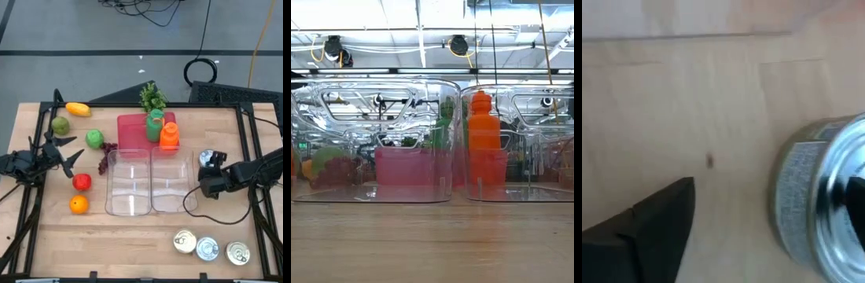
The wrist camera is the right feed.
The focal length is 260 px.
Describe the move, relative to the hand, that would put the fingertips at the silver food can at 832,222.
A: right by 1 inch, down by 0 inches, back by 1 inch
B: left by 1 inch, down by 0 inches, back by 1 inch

A: right by 1 inch, down by 0 inches, back by 1 inch

